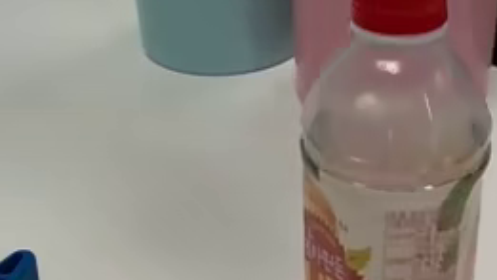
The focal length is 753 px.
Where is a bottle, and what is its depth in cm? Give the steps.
Location: (394, 220)
Edges: (303, 208), (478, 208)
Size in pixels = 478 - 303 = 175 px
Physical size ≈ 6.3 cm
Distance from the camera = focal length × physical size / size in pixels = 753 × 6.3 / 175 = 27.1 cm
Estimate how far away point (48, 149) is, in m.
0.520
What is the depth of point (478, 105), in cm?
25.4
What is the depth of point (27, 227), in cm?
44.4
